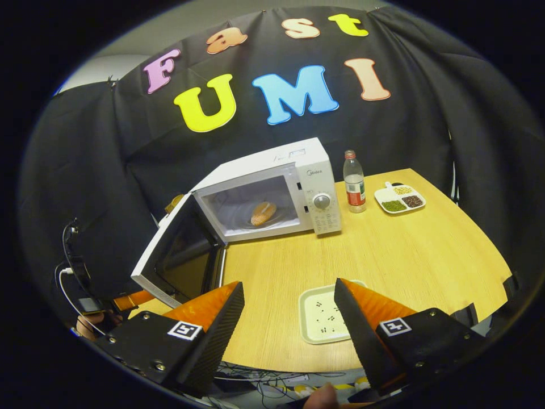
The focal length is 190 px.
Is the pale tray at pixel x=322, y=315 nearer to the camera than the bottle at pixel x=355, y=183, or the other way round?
The pale tray.
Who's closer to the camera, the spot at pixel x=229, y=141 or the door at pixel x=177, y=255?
The door at pixel x=177, y=255.
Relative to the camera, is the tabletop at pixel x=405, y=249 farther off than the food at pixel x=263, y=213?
No.
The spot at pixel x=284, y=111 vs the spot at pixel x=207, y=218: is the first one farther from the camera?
Yes.
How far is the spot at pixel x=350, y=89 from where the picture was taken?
Approximately 62.6cm.
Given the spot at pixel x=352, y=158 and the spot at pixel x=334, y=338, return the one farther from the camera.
The spot at pixel x=352, y=158.
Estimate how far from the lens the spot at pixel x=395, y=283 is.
Approximately 28.7cm.
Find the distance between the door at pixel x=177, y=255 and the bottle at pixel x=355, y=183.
Approximately 51.8cm.
